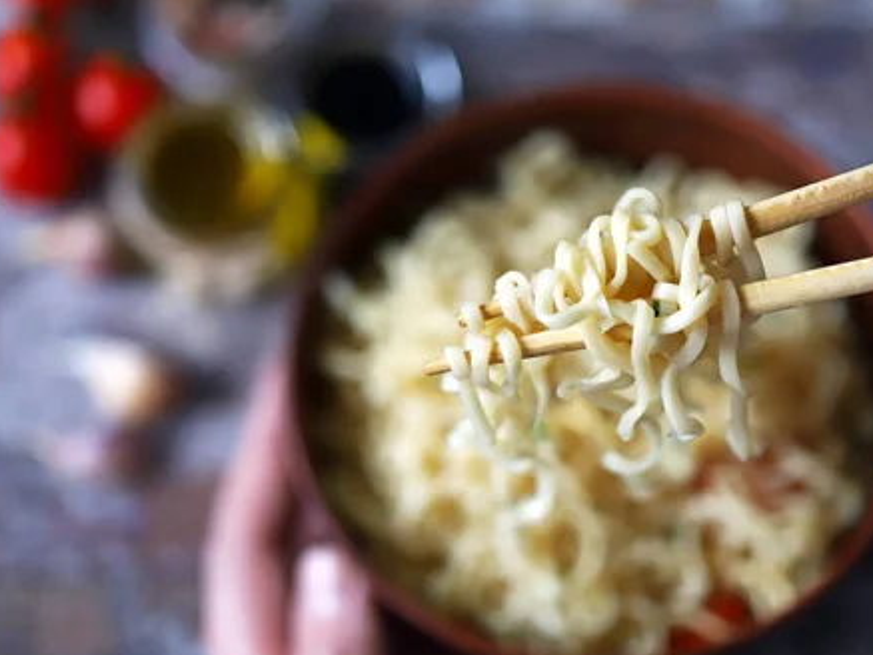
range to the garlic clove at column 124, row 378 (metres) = 0.50
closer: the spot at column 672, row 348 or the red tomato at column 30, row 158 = spot at column 672, row 348
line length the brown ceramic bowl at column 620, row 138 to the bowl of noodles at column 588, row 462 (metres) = 0.09
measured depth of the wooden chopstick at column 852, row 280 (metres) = 0.35
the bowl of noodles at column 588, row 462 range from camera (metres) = 0.43
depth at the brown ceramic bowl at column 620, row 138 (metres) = 0.47
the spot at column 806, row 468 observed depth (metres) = 0.43
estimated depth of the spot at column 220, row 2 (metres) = 0.54
